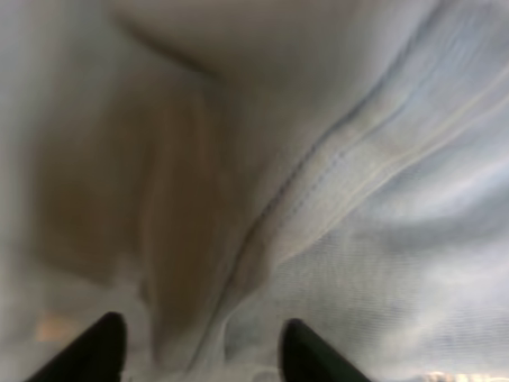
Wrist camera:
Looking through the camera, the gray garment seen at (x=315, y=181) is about four inches away.
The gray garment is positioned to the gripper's right.
